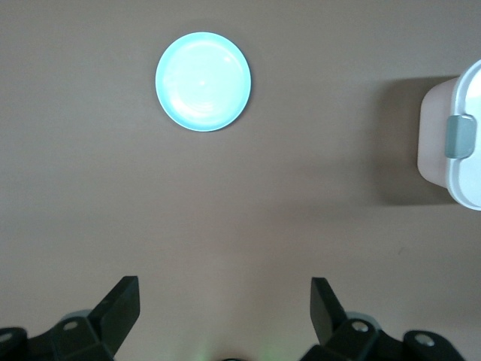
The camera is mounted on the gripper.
[request] Verify: width of the light blue plate > 0.3 m? Write 1 for yes and 0 for no.
[reply] 0
[request] Guess how far the white lidded box is from the lens. Use a full sentence.
[reply] The picture puts the white lidded box at a depth of 0.444 m.
[request] At what distance from the camera does the light blue plate appear? Use a full sentence.
[reply] The scene depth at the light blue plate is 0.572 m.
[request] If you stretched a string from the white lidded box located at (451,150) straight to the light blue plate located at (202,71), how long would it be? Use a full sentence.
[reply] A string stretched from the white lidded box to the light blue plate would measure 0.453 m.
